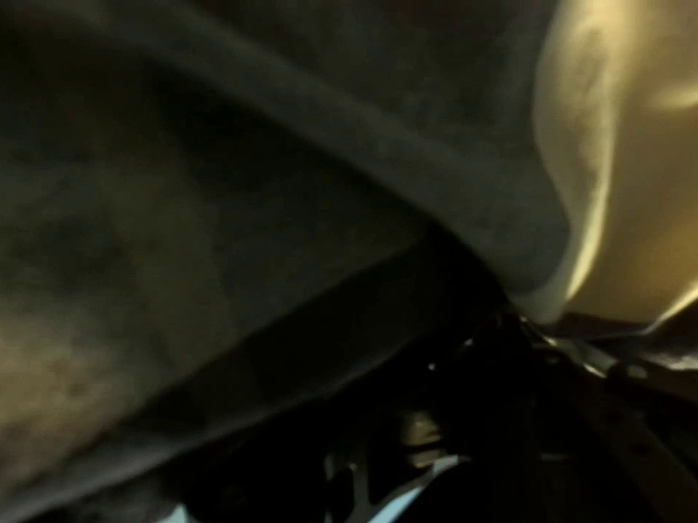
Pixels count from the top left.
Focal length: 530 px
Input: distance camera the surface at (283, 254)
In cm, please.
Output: about 9.0 centimeters
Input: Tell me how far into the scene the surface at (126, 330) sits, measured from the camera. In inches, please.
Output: about 3.2 inches
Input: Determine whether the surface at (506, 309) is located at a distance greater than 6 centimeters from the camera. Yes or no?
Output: yes
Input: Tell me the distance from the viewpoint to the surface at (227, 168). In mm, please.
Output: about 85 millimeters
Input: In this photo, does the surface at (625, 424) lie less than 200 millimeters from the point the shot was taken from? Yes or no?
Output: yes
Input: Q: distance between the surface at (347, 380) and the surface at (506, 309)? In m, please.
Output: about 0.044 meters
